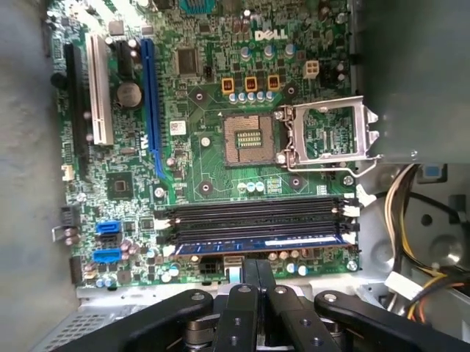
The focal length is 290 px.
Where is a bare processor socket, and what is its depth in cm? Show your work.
Pixel: (250, 140)
Opposite edges: (247, 114), (250, 164)
Apparent span = sqrt((250 - 247)^2 + (164 - 114)^2) = 50 px
True span: about 4.1 cm
Depth = focal length * true span / apparent span = 290 * 4.1 / 50 = 23.8 cm
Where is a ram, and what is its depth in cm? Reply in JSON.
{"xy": [261, 243], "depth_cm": 22.9}
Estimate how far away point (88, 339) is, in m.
0.080
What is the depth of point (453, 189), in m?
0.250
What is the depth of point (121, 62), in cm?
23.2
